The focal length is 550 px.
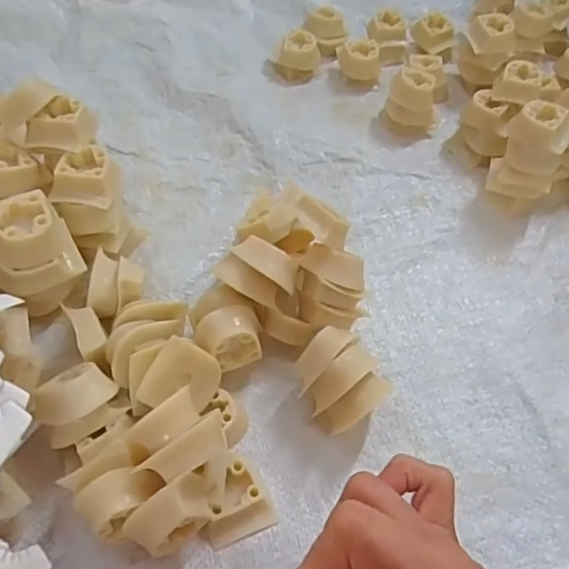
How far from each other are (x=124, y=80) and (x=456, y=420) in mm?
408

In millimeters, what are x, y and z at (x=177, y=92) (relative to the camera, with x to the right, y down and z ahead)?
(-98, -175, 499)

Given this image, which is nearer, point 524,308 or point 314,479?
point 314,479

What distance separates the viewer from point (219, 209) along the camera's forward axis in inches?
16.85

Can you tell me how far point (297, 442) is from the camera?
1.077 feet

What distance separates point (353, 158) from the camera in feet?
1.498

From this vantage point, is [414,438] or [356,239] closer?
[414,438]

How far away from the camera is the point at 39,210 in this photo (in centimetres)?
30.2

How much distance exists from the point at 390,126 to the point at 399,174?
70mm

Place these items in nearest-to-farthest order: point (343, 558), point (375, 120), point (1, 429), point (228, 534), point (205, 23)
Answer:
point (343, 558) → point (1, 429) → point (228, 534) → point (375, 120) → point (205, 23)

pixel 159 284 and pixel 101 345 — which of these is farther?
pixel 159 284

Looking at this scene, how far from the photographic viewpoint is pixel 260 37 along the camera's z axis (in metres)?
0.563

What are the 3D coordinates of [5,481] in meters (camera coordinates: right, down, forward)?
(-0.140, 0.099, 0.275)

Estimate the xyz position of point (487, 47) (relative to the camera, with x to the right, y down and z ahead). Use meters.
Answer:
(0.184, -0.215, 0.497)

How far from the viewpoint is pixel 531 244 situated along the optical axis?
16.97 inches

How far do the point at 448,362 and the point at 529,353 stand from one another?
57mm

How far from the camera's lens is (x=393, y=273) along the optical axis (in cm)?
40.3

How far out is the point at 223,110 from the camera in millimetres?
483

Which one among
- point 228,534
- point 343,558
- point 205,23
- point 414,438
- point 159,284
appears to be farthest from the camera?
point 205,23

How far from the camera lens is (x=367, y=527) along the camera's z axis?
0.185m

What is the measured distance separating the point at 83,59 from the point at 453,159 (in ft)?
1.161

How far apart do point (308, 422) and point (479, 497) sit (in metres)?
0.107

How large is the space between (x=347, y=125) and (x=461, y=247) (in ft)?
0.510
